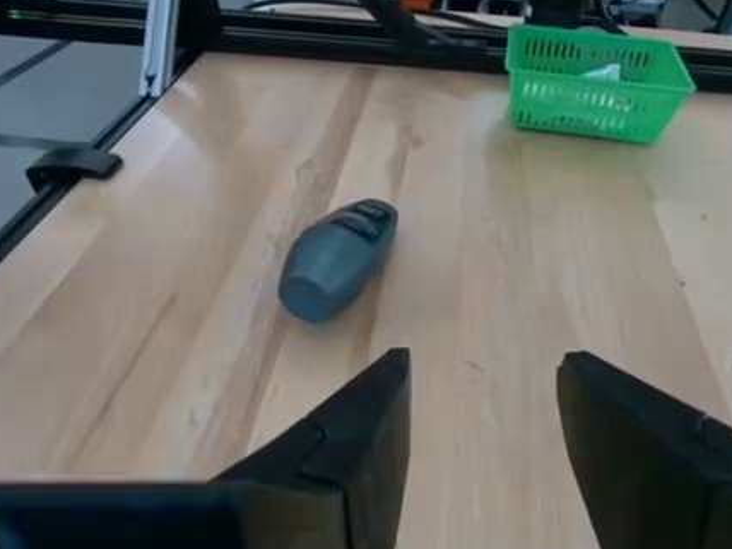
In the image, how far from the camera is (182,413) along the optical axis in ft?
0.89

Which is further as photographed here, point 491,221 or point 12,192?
point 12,192

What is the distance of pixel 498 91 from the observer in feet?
1.70

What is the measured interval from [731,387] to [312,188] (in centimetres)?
29.0

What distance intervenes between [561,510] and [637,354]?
10.3cm

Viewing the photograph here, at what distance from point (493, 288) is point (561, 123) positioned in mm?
203

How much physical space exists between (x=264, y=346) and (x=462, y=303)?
112 millimetres

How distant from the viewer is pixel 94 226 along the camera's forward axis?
375 millimetres

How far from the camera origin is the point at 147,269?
34.4 cm

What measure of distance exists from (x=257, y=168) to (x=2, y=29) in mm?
388

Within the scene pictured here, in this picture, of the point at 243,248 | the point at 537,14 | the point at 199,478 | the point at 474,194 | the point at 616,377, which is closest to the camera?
the point at 616,377

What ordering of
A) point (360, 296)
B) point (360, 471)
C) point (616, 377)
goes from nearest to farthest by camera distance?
1. point (360, 471)
2. point (616, 377)
3. point (360, 296)

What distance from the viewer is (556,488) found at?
0.771 ft

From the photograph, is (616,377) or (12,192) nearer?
(616,377)

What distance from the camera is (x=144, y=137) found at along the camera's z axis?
1.497ft

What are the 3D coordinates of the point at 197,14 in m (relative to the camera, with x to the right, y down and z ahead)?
(-0.162, -0.254, 0.562)

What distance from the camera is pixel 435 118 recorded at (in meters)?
0.48

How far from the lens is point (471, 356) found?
28.9 centimetres

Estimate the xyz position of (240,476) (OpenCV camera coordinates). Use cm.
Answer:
(-1.3, 2.2, 6.2)

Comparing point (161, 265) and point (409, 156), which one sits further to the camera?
point (409, 156)

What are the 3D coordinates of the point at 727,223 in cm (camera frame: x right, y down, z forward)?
(25.7, -3.7, 36.7)

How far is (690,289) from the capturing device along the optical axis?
12.62 inches

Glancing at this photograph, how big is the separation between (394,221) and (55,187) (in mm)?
241
